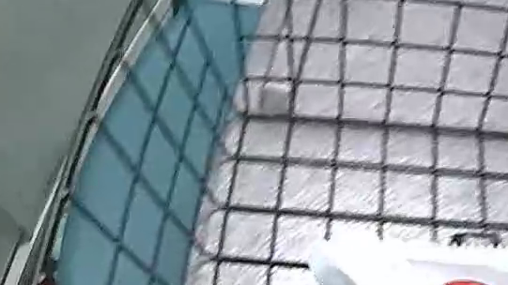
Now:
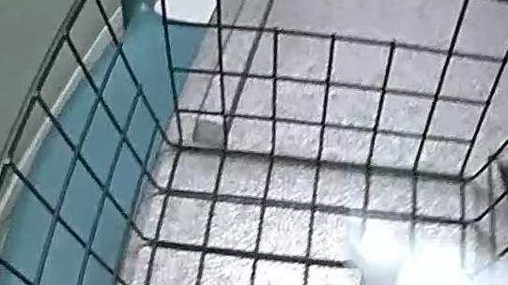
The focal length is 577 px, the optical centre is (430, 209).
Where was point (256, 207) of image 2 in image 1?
[327, 169]
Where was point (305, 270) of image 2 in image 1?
[379, 228]
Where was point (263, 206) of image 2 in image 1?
[334, 168]
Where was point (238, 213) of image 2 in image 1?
[310, 175]
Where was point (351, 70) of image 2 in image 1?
[417, 31]
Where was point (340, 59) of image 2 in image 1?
[405, 20]
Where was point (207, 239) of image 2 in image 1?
[279, 202]
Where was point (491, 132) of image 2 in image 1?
out of view
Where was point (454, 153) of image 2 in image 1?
out of view
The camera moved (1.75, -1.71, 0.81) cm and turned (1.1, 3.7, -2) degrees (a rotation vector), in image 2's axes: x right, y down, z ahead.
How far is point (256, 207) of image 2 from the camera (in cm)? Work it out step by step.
Match in image 1: (327, 169)
Lens distortion: too large to triangulate
Estimated depth ≈ 29.8 cm
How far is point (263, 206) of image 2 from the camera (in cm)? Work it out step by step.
Match in image 1: (334, 168)
Lens distortion: too large to triangulate
Estimated depth ≈ 29.9 cm
